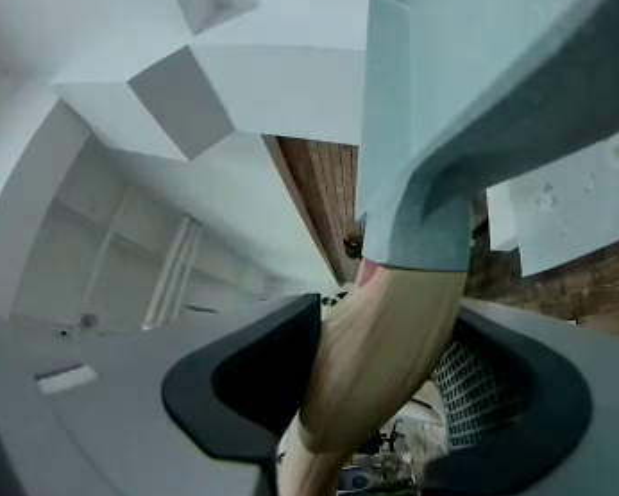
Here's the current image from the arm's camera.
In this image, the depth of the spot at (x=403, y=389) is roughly 8.8 cm.
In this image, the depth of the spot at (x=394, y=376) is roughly 8.7 cm.
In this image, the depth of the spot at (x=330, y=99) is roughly 66.1 cm.
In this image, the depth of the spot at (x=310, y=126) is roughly 80.4 cm.
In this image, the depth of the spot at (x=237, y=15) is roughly 57.6 cm.
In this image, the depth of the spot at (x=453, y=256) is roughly 7.6 cm.
